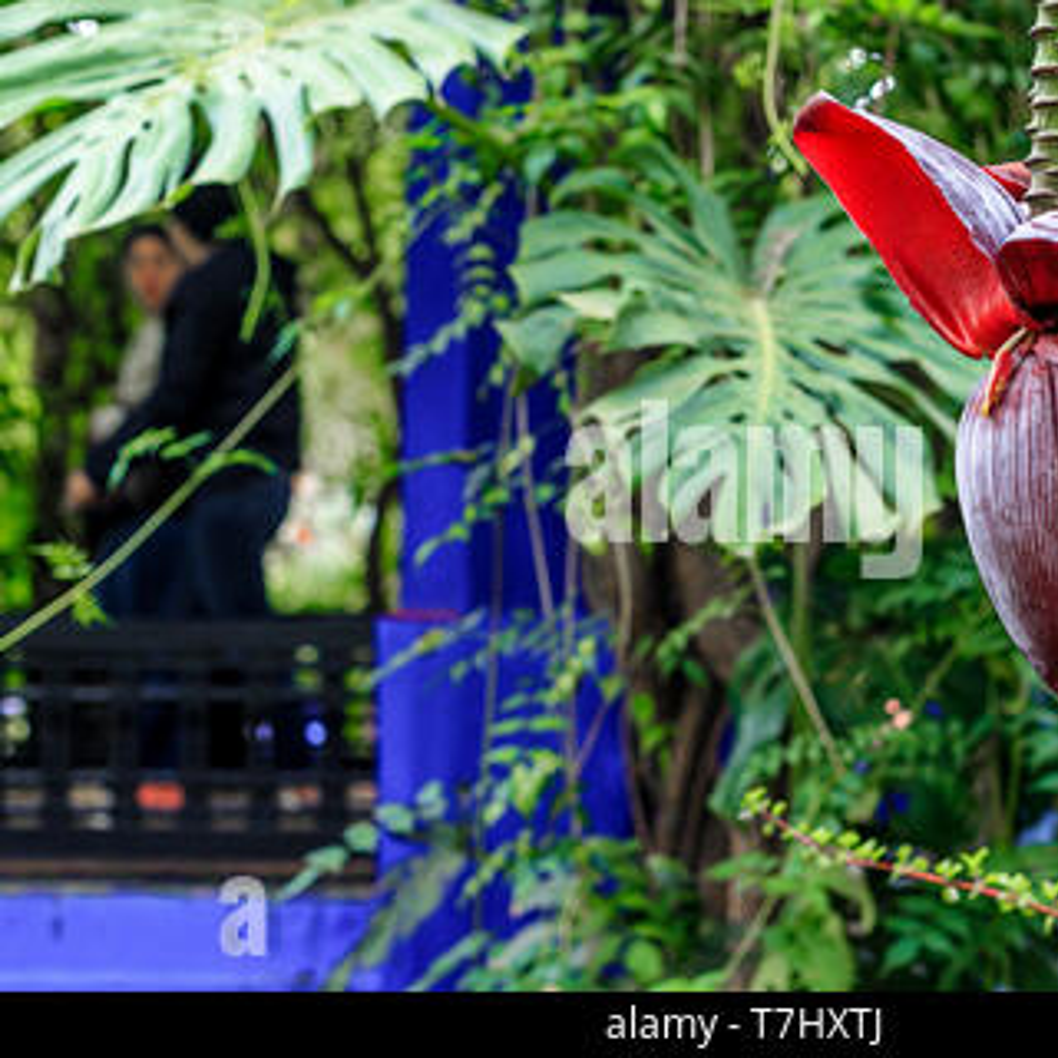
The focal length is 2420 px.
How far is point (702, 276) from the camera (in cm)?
208.8
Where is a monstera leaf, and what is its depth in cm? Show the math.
Pixel: (742, 362)
Edge pixels: (533, 219), (937, 500)
Span in pixels = sqrt((937 - 533)^2 + (500 - 219)^2) = 492 px
True span ≈ 40.4 cm
Distance = focal length * true span / span in pixels = 2420 * 40.4 / 492 = 198.7 cm
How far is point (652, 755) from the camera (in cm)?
249.5
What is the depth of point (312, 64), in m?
1.882
